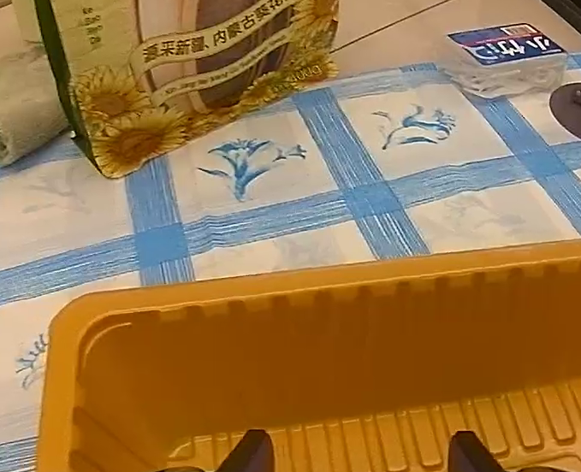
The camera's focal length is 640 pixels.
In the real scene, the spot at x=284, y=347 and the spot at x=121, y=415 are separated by 7 cm, point to point.
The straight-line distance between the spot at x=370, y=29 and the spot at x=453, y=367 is 34 cm.
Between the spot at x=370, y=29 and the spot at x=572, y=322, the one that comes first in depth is the spot at x=572, y=322.
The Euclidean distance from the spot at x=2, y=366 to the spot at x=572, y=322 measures 27 cm.
